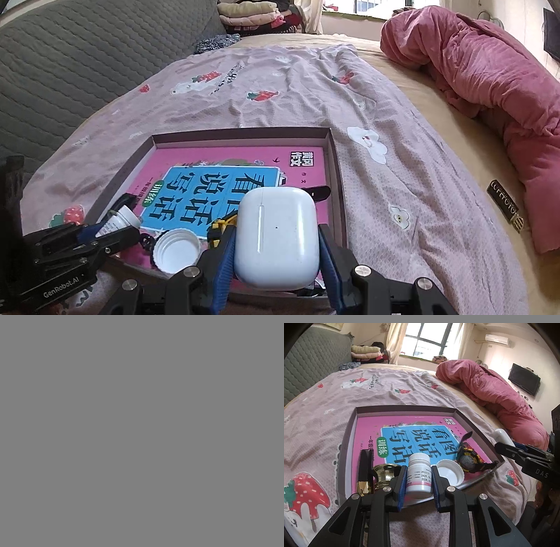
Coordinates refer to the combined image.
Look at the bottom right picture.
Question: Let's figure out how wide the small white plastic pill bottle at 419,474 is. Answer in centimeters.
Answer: Around 2.4 cm across.

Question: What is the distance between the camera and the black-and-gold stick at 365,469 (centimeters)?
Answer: That's 12.3 cm.

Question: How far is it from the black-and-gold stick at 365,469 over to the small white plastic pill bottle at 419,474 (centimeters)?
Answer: Around 7.5 cm, point to point.

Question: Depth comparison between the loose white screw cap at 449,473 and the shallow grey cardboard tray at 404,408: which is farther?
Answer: Looks like the shallow grey cardboard tray.

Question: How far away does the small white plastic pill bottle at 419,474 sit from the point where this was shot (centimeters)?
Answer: I'd say 9.9 cm.

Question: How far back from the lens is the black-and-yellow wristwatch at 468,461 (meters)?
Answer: The camera is 0.163 m from the black-and-yellow wristwatch at 468,461.

